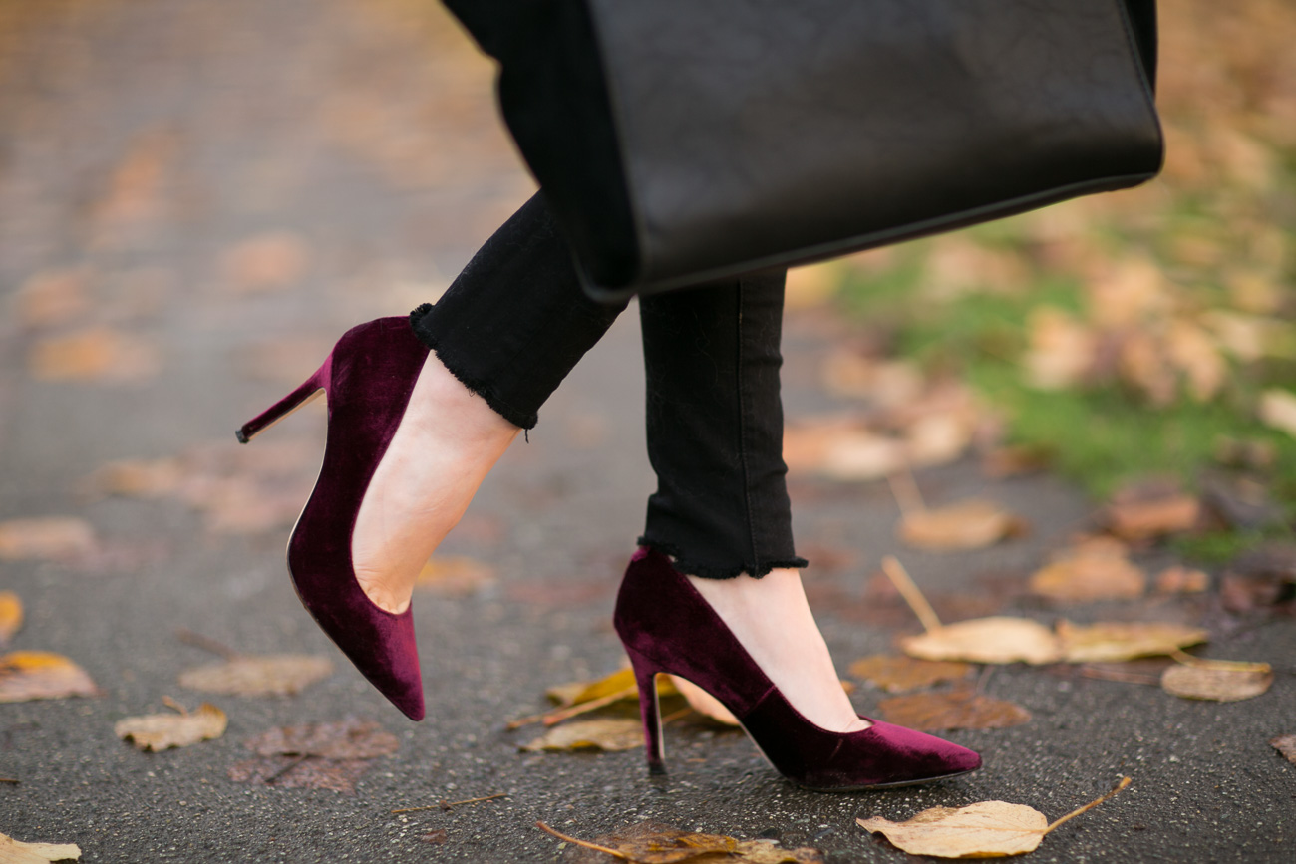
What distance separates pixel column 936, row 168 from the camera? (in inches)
Roughly 30.8 inches
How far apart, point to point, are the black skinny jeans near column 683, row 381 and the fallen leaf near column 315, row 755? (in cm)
Roughly 34.3 centimeters
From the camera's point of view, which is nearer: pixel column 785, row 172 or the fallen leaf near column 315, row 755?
Pixel column 785, row 172
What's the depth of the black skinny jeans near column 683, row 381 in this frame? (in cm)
Roughly 93.4 centimeters
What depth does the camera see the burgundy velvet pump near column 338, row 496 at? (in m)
Roughly 0.935 meters
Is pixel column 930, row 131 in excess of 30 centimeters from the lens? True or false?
True
